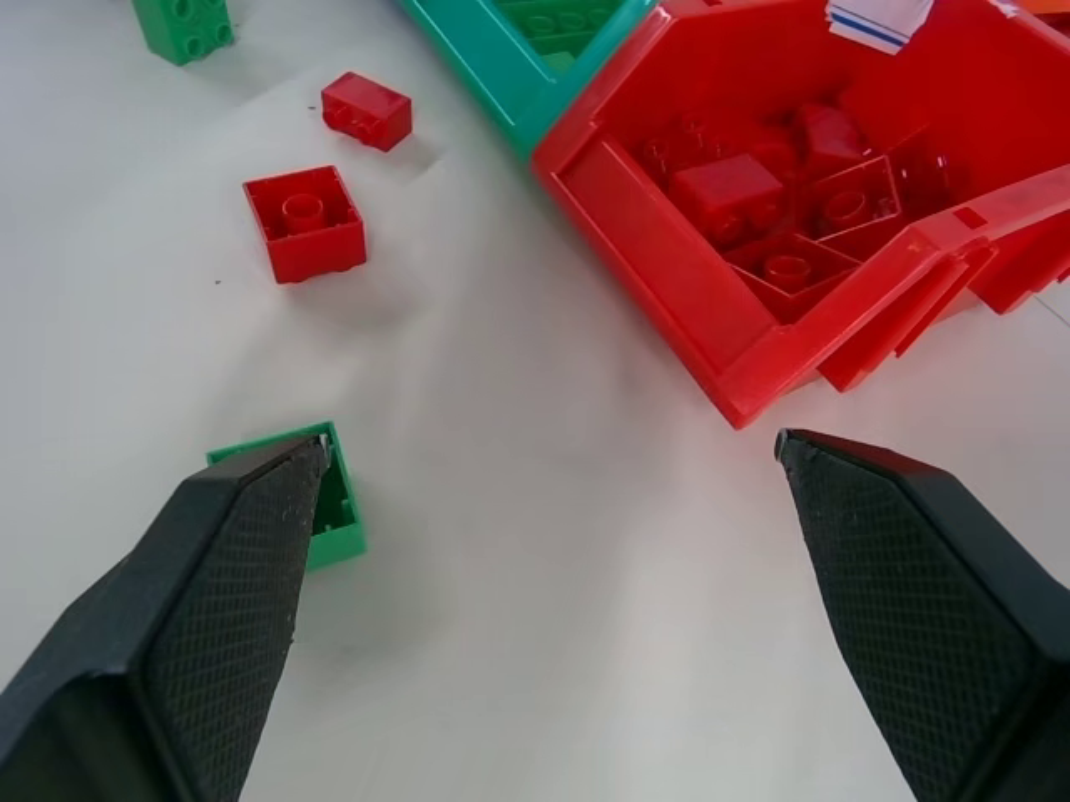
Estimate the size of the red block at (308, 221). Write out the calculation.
Actual span ≈ 3.5 cm
Opposite edges: (292, 173), (327, 273)
Span in pixels = sqrt((327 - 292)^2 + (273 - 173)^2) = 106 px
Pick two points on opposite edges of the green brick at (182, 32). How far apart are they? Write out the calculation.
Actual span ≈ 3.7 cm
Opposite edges: (142, 32), (233, 32)
Span in pixels = 233 - 142 = 91 px
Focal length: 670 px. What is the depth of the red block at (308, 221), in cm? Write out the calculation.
Distance = focal length * actual span / span in pixels = 670 * 3.5 / 106 = 22.1 cm
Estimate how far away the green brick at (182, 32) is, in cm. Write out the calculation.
Distance = focal length * actual span / span in pixels = 670 * 3.7 / 91 = 27.2 cm
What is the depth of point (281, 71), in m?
0.30
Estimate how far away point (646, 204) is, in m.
0.22
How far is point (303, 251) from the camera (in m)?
0.22
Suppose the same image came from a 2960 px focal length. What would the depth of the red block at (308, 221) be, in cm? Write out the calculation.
Distance = focal length * actual span / span in pixels = 2960 * 3.5 / 106 = 97.7 cm
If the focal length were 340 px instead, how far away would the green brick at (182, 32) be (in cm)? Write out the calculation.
Distance = focal length * actual span / span in pixels = 340 * 3.7 / 91 = 13.8 cm
